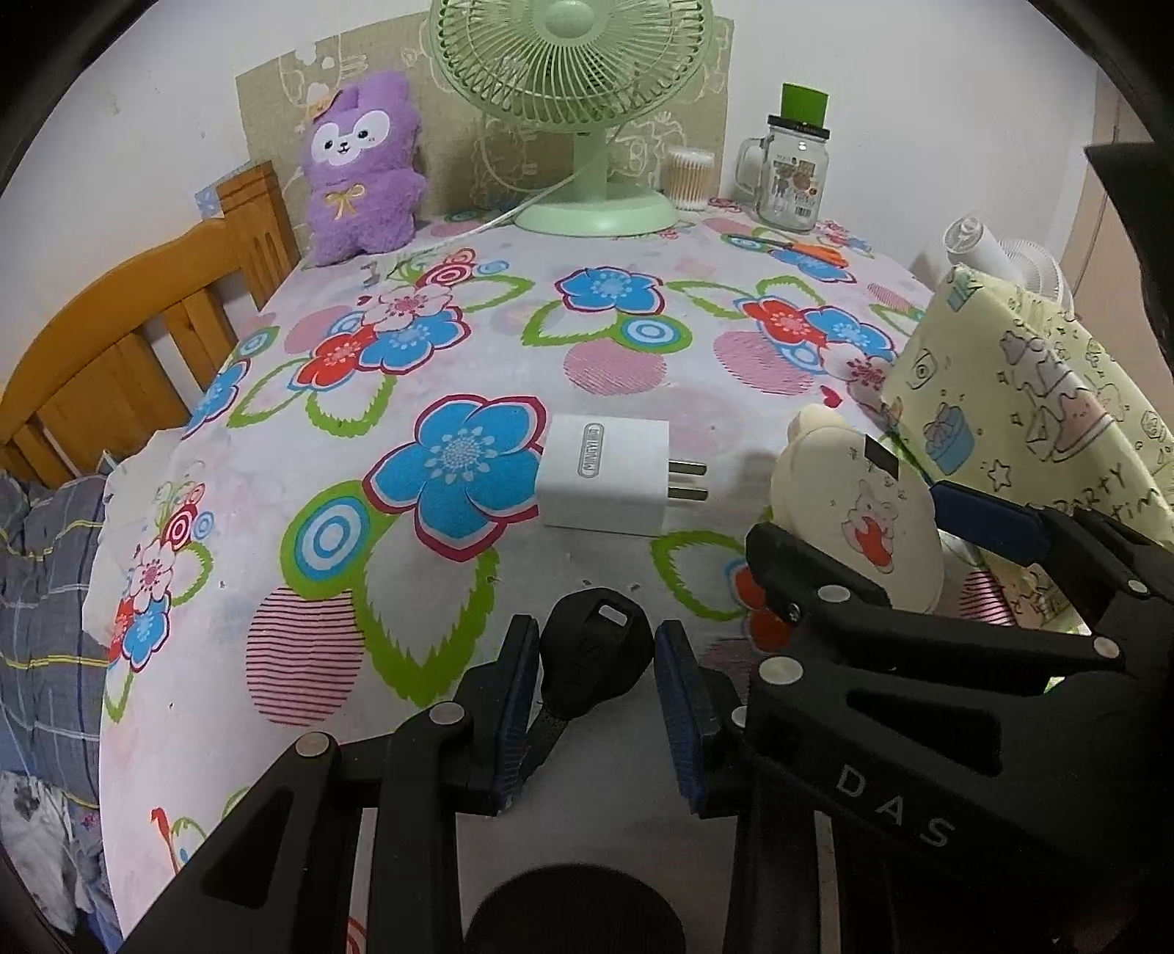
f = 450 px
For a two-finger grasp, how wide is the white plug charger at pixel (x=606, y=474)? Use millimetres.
~44 mm.
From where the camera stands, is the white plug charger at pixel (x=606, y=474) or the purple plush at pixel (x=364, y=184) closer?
The white plug charger.
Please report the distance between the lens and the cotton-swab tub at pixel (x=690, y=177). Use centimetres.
~40.2 cm.
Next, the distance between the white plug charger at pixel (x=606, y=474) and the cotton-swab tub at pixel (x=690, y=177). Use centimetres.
~46.0 cm.
